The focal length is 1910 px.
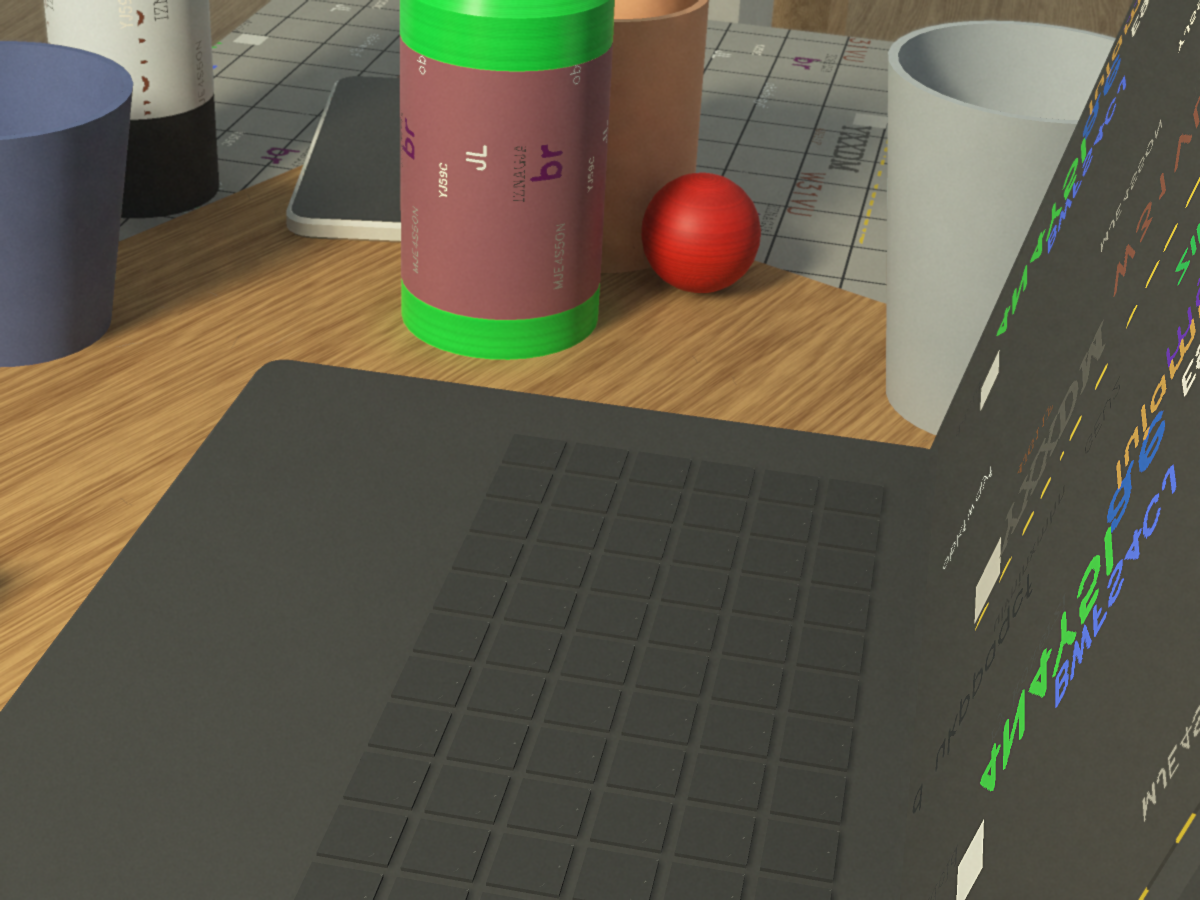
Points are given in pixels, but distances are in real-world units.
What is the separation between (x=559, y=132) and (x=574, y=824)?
0.843ft

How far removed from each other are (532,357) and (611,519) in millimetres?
120

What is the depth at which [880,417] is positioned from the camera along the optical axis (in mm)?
619

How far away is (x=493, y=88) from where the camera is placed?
59.2 centimetres

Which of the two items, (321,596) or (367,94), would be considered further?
(367,94)

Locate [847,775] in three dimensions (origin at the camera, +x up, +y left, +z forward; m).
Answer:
(-0.076, -0.058, 0.447)

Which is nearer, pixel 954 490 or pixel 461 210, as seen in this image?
pixel 954 490

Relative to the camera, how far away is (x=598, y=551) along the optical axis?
523 mm

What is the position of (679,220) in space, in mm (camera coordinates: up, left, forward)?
(80, -28, 665)

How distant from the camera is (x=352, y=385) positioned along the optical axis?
0.596m

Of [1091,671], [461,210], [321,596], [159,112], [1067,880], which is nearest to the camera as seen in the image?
[1067,880]

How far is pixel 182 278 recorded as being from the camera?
68.2 centimetres

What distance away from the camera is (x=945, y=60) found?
2.000 ft

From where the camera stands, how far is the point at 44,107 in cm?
64.7

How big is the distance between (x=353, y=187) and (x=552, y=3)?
0.584ft

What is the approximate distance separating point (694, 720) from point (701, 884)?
0.188 feet

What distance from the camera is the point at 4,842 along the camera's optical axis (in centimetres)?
41.4
